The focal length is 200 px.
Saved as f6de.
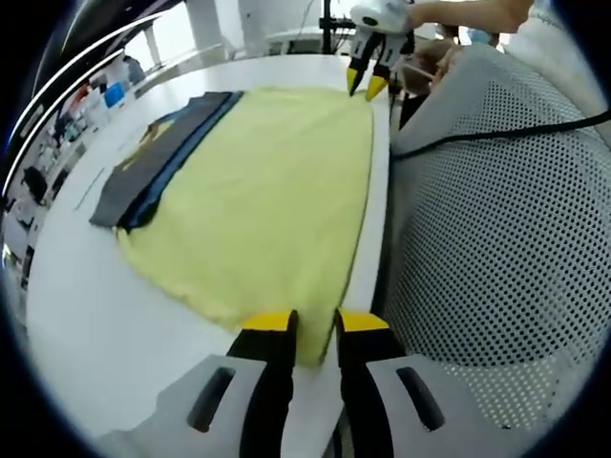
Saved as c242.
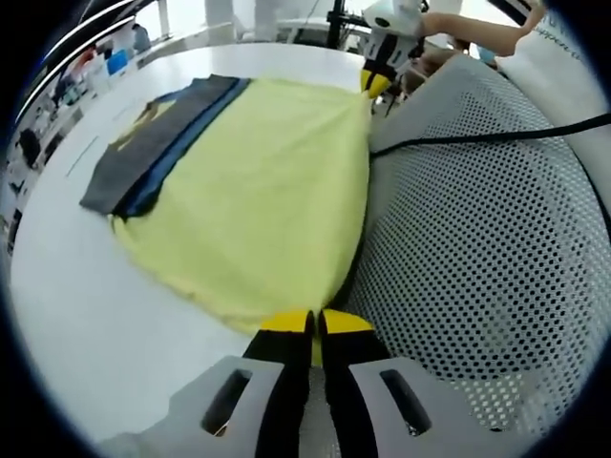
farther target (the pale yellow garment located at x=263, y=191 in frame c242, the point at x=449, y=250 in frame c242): the pale yellow garment located at x=263, y=191 in frame c242
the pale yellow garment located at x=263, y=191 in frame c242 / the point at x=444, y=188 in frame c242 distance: 14.4 cm
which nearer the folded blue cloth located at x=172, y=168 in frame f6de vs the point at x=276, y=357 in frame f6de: the point at x=276, y=357 in frame f6de
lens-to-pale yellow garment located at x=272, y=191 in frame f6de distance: 17.7 cm
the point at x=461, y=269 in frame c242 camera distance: 7.9 cm
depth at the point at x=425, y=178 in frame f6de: 15.6 cm
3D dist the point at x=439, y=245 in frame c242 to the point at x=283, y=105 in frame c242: 26.3 cm
